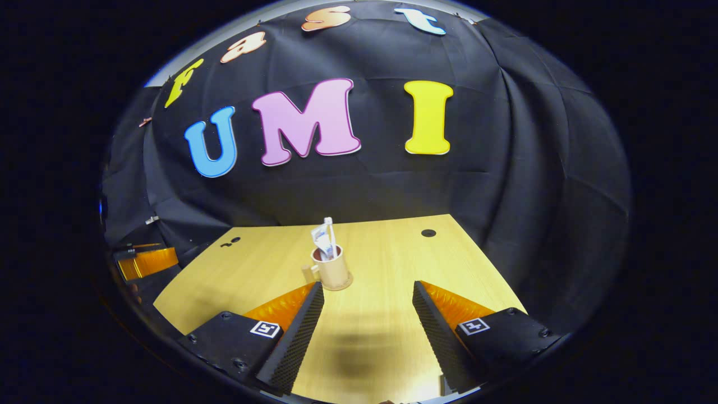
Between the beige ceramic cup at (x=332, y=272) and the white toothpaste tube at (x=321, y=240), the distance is nine centimetres.
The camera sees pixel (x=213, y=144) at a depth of fifty-one centimetres.
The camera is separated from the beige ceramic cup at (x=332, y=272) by thirty-nine centimetres.
